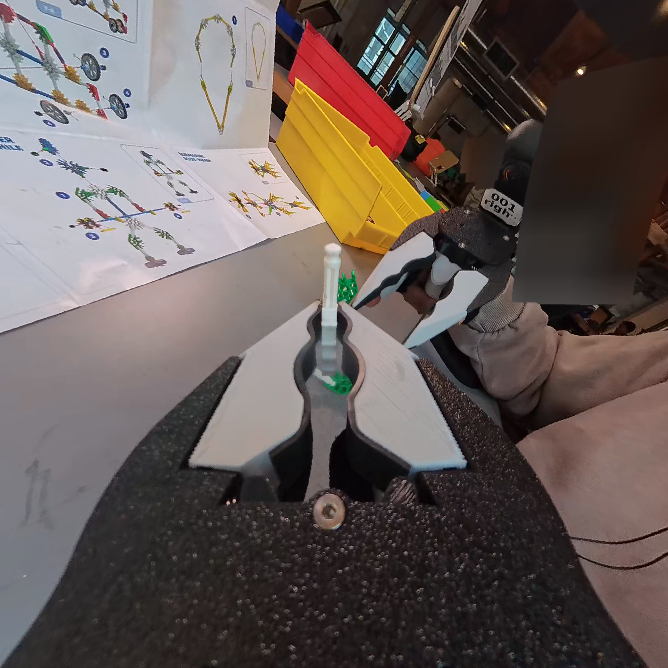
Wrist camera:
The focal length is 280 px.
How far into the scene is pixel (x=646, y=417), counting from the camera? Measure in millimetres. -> 276mm
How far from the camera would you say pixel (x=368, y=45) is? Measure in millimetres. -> 4484mm
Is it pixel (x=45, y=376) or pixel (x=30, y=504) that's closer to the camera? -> Pixel (x=30, y=504)
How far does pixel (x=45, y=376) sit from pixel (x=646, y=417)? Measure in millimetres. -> 469mm
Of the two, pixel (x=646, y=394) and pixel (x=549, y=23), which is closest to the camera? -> Pixel (x=646, y=394)
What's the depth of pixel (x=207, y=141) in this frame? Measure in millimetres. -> 344mm
